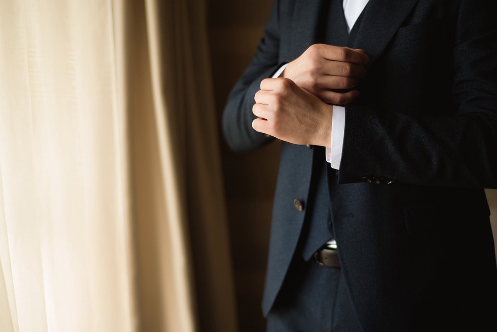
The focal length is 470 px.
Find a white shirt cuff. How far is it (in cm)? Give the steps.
Pixel: (336, 137)
Endpoints: (333, 168), (340, 106)
Size in pixels = sqrt((340 - 333)^2 + (168 - 106)^2) = 62 px
Actual size: about 8.5 cm
Depth = focal length * actual size / size in pixels = 470 * 8.5 / 62 = 64.4 cm
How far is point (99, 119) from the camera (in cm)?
78.5
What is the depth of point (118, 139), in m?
0.81
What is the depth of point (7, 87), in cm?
65.0
